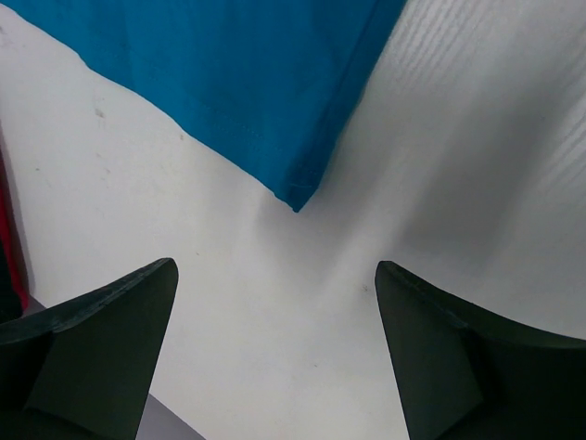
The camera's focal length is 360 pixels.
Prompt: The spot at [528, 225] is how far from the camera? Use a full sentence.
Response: The z-distance from the camera to the spot at [528, 225] is 13.2 centimetres.

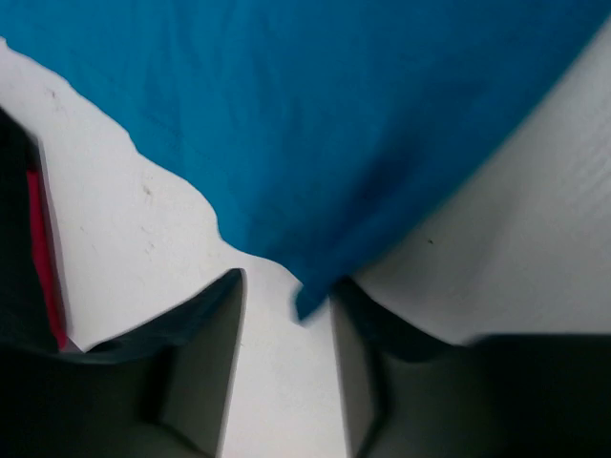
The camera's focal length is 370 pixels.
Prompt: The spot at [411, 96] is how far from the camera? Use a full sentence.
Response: The z-distance from the camera to the spot at [411, 96] is 10.5 centimetres.

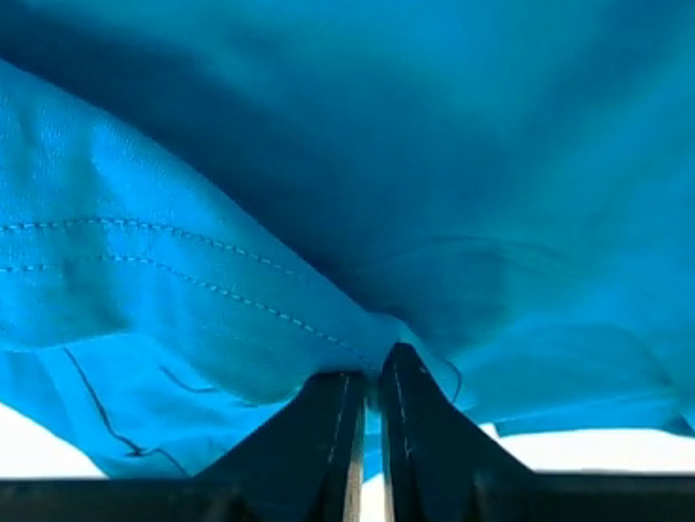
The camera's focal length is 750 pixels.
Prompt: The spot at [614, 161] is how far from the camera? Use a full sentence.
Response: The z-distance from the camera to the spot at [614, 161] is 17.3 centimetres.

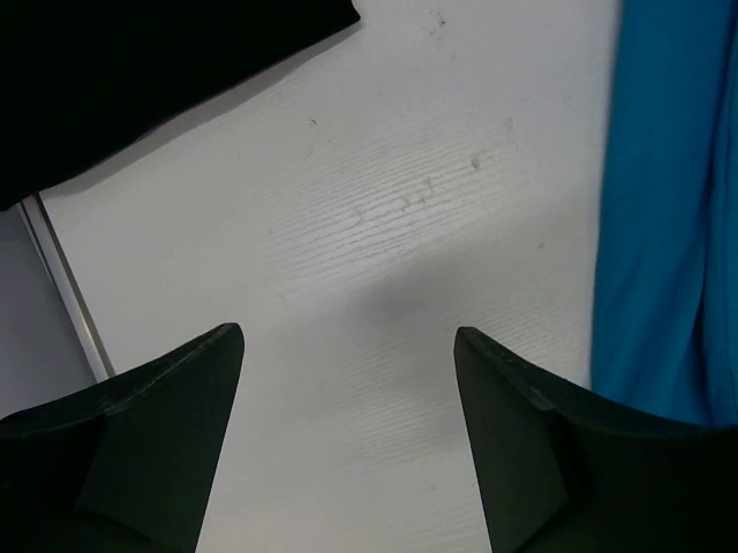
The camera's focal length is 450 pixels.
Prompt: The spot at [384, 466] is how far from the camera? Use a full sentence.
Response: The z-distance from the camera to the spot at [384, 466] is 29.3 centimetres.

